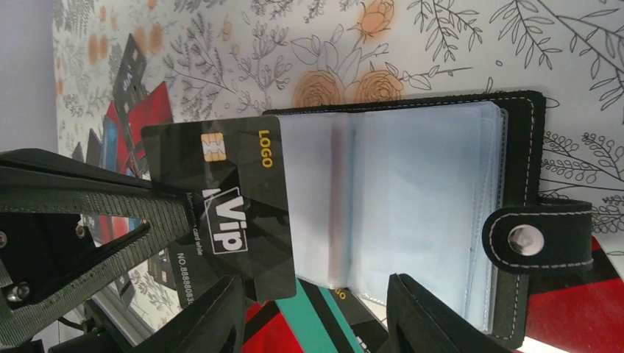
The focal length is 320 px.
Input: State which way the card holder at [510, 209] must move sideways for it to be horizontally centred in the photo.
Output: left
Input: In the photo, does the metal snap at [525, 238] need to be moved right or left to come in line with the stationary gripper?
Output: left
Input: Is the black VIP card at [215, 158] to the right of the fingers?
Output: no
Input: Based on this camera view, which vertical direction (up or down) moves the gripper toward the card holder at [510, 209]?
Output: up
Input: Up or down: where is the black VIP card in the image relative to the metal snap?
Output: up
